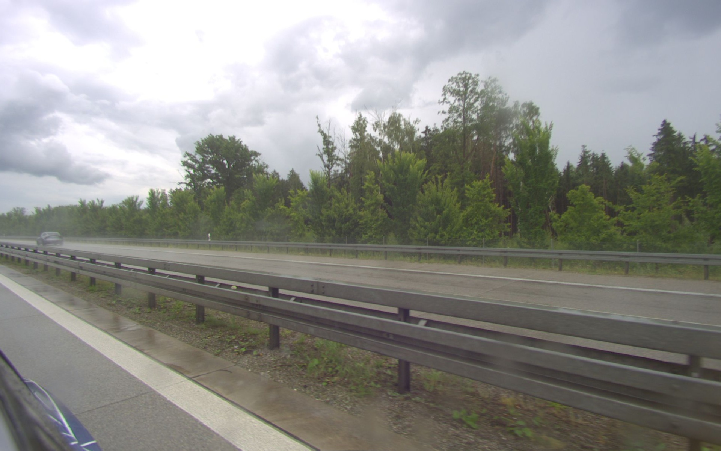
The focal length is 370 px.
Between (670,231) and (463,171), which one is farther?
(463,171)

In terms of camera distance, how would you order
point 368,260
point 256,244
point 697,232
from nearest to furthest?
point 697,232 → point 368,260 → point 256,244

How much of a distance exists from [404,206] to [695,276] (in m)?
13.5

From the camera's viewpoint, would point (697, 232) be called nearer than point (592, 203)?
Yes

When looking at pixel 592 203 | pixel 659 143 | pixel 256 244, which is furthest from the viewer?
pixel 659 143

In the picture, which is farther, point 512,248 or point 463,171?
point 463,171

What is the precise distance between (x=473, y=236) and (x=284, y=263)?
379 inches

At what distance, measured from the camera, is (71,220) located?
6946 cm

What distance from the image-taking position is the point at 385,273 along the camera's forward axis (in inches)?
539

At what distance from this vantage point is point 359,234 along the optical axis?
979 inches

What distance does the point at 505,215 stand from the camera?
1912 centimetres

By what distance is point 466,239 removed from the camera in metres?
19.7

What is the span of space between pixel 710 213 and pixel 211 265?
20.1 m

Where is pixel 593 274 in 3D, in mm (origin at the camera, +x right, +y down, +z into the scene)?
(8067, 1638, 12639)

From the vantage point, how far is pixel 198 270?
602 inches

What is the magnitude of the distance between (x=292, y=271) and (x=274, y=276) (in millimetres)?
1332

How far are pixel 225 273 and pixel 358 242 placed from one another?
1163cm

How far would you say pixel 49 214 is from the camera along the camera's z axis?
7786cm

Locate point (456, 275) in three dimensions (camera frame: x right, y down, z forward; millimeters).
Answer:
(3514, 1708, 12900)

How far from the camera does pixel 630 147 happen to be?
15.2 meters

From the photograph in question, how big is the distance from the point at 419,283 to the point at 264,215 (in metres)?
22.5

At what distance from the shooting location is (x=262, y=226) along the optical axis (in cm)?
3094

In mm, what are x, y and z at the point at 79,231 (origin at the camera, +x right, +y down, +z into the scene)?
(-45857, 1205, 62394)
